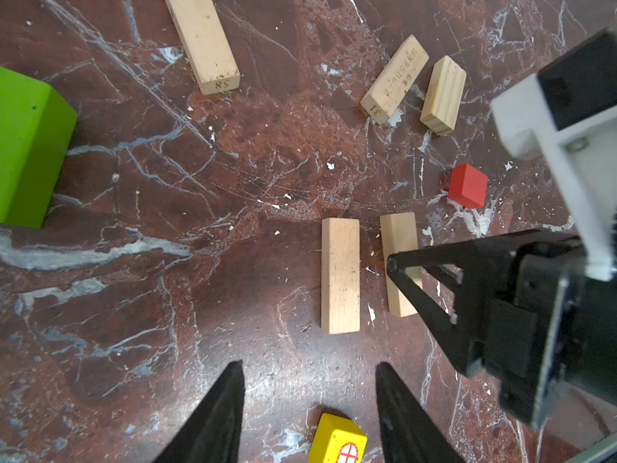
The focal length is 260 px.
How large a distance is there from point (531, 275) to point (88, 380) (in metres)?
0.217

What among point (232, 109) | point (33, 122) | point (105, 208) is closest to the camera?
point (33, 122)

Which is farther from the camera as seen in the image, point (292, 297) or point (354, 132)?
point (354, 132)

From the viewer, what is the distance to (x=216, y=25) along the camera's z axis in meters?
0.163

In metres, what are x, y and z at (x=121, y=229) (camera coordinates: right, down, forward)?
(-0.107, -0.001, 0.150)

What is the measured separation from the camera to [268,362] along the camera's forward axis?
0.176 metres

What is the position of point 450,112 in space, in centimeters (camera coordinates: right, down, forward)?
(13.1, -10.2, 23.5)

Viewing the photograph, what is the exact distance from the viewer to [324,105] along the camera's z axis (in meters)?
0.203

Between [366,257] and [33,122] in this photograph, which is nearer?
[33,122]

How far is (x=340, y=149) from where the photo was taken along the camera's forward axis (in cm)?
20.5

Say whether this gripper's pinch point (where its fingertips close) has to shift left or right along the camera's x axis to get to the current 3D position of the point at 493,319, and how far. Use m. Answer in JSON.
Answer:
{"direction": "right", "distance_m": 0.081}

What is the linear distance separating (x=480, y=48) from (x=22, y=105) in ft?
1.232

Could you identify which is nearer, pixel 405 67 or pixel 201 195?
pixel 201 195

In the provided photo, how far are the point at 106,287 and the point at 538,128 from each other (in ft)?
0.749

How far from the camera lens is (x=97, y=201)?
0.147 meters

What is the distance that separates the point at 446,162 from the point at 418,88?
0.230 ft

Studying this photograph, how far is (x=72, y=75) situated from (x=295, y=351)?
0.205 meters

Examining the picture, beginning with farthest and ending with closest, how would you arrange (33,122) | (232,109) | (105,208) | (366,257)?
1. (366,257)
2. (232,109)
3. (105,208)
4. (33,122)

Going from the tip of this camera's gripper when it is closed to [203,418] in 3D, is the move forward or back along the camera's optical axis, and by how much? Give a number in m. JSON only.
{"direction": "back", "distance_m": 0.025}

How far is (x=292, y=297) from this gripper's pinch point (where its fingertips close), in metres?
0.091

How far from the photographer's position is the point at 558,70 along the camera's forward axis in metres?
0.108

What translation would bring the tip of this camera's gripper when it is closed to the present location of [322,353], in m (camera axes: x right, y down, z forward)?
(0.010, 0.032, 0.096)

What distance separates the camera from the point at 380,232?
214mm

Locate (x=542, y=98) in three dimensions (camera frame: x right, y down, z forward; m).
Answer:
(0.104, -0.055, 0.112)

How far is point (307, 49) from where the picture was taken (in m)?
0.200

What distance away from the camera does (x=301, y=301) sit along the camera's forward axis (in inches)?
7.33
